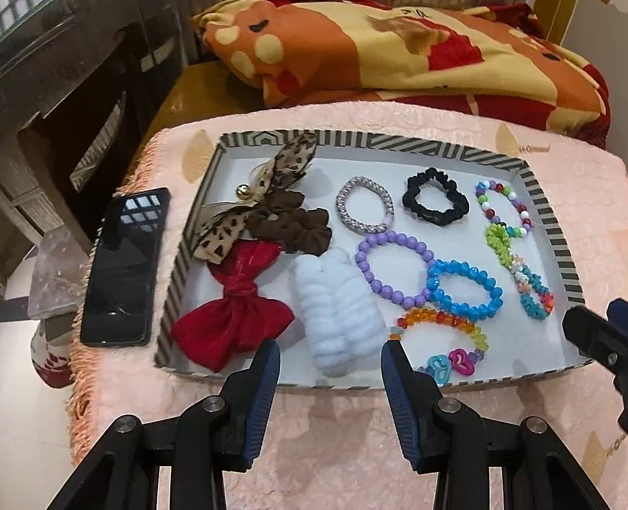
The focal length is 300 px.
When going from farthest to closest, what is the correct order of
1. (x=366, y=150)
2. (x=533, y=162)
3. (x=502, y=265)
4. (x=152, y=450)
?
(x=533, y=162), (x=366, y=150), (x=502, y=265), (x=152, y=450)

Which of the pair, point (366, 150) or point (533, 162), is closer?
point (366, 150)

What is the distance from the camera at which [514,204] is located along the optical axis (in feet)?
0.894

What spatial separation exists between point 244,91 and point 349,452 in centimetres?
46.2

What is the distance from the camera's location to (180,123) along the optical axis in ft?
1.205

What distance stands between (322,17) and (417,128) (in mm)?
183

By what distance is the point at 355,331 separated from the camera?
6.81 inches

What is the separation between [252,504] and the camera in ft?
0.479

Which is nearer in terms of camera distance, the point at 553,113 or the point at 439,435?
the point at 439,435

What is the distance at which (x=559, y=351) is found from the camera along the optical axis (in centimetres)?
19.0

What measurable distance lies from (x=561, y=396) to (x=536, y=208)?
18.8 centimetres

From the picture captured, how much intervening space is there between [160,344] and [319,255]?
0.132m

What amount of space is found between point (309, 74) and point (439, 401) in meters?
0.330

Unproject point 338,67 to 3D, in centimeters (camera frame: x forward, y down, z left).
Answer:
(29.0, -20.9, -2.5)

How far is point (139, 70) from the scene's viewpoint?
1.578 ft

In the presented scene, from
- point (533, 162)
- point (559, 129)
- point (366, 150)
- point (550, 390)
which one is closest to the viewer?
point (550, 390)

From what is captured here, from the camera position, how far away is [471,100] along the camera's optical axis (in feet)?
1.096

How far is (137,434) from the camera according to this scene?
0.198 feet

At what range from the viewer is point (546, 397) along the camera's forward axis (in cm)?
17.3

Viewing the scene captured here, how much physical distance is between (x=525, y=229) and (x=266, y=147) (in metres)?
0.273

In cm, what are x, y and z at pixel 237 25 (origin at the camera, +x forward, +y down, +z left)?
(27.6, -27.4, 9.3)

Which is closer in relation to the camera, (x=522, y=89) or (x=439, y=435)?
(x=439, y=435)

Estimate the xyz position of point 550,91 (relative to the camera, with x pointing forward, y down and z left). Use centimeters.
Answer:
(27.1, -23.2, -31.4)
